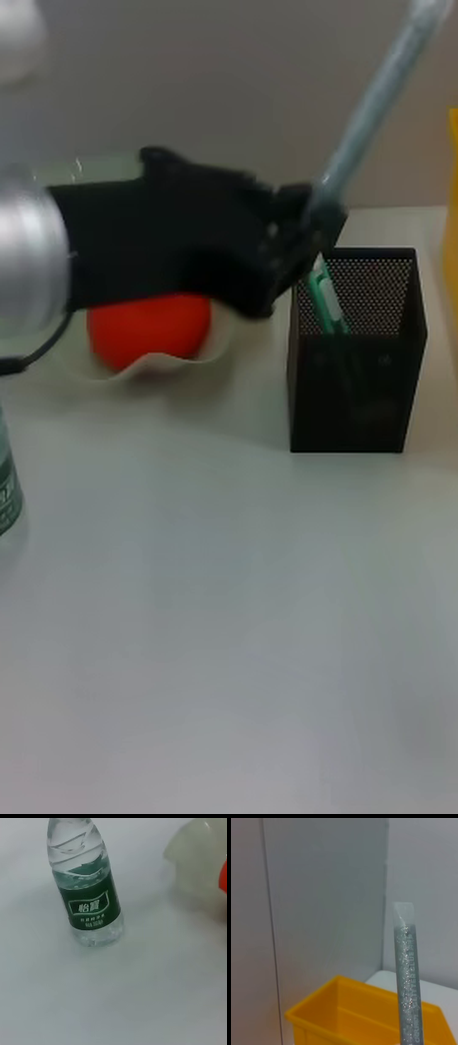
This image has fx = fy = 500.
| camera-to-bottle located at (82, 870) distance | 49.8 centimetres |
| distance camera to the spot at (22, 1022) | 48.6 centimetres |
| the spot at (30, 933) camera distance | 60.7 centimetres |
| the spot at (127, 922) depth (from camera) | 58.1 centimetres |
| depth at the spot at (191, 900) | 59.0 centimetres |
